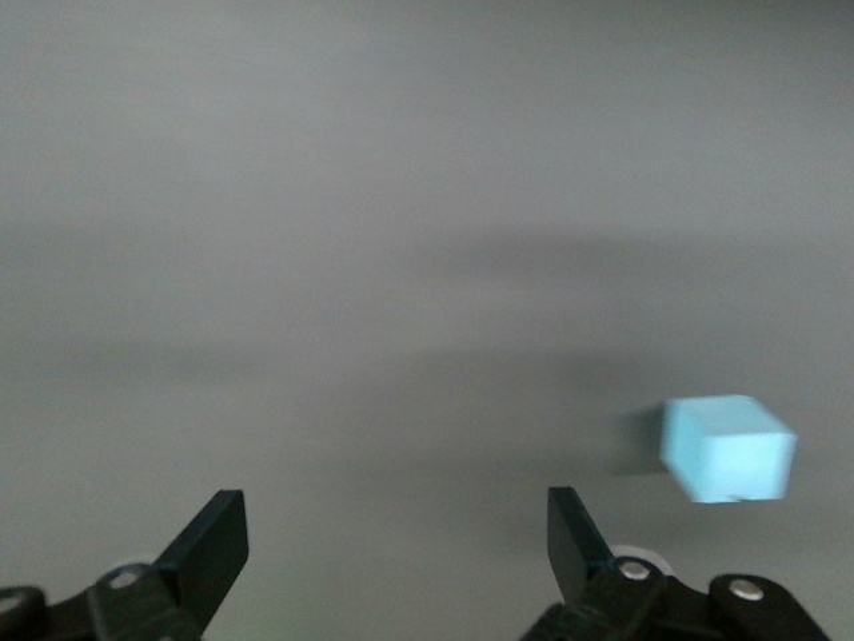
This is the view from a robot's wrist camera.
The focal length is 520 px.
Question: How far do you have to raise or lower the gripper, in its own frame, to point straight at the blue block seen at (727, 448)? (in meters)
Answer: down: 0.044 meters

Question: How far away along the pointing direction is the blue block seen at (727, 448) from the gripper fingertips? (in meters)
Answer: ~0.204 meters

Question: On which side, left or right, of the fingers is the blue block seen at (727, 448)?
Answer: right

